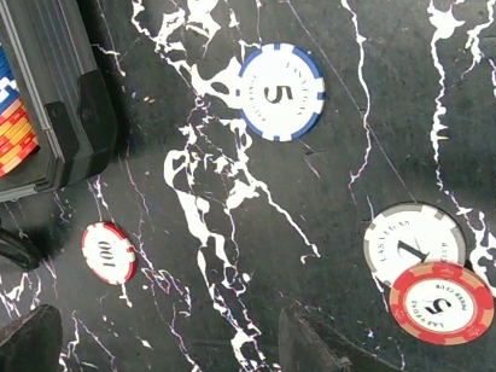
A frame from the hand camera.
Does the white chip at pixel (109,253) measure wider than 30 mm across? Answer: Yes.
